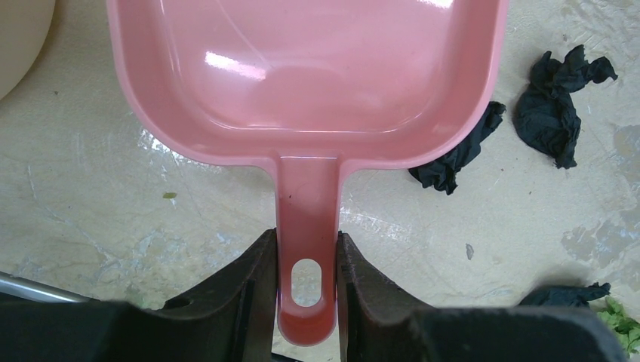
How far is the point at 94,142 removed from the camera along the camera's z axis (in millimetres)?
192

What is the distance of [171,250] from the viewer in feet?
0.717

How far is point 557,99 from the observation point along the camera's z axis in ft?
0.668

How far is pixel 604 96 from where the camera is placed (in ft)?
0.731

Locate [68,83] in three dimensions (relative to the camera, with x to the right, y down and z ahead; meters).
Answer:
(-0.145, -0.057, 0.181)

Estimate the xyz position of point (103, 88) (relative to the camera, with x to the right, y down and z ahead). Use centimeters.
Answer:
(-12.7, -5.5, 18.4)

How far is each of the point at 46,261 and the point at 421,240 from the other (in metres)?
0.256

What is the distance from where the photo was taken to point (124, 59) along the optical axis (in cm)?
11.0

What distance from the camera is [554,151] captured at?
0.730 ft

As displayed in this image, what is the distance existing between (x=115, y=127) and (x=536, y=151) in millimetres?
279

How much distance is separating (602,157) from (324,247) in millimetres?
235

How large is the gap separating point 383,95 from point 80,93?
0.559 ft

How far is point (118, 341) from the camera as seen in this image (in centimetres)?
3.3

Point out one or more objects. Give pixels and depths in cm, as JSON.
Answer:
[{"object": "pink dustpan", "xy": [302, 76], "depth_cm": 14.4}]

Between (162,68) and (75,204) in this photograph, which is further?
(75,204)

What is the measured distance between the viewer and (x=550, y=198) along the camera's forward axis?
0.795ft

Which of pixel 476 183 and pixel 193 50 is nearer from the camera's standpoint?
pixel 193 50

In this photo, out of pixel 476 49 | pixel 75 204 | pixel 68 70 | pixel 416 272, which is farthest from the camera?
pixel 416 272
